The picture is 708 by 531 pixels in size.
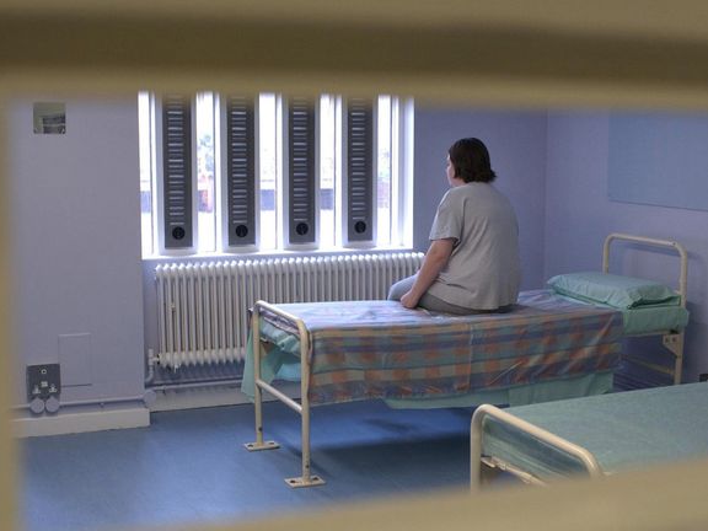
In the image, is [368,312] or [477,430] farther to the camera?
[368,312]

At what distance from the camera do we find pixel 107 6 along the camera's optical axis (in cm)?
31

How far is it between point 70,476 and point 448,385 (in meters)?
1.57

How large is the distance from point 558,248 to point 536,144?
62cm

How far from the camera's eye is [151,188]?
16.2 ft

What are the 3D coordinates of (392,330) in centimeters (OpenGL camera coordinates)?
(15, -26, -390)

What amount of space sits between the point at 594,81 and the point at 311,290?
475 cm

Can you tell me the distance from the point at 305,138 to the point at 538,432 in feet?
9.36

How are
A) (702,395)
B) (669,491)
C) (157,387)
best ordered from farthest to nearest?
1. (157,387)
2. (702,395)
3. (669,491)

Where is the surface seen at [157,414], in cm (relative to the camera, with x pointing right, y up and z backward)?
(-98, -75, -494)

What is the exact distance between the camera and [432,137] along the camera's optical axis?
17.6ft

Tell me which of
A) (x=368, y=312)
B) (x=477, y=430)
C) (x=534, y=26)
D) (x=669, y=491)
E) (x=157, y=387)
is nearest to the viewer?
(x=534, y=26)

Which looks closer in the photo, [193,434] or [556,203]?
[193,434]

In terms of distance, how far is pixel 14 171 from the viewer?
1.10 ft

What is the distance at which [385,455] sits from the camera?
14.0 feet

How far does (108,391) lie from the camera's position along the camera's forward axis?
4725 millimetres

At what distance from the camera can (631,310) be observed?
14.3 ft

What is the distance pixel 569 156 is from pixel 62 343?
2.90m

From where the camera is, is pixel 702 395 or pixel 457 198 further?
pixel 457 198

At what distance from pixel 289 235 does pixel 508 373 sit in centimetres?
165

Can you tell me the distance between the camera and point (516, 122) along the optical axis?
5.57 metres

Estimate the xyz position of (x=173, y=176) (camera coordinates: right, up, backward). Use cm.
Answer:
(-90, 44, -493)

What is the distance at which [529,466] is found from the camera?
9.17 ft
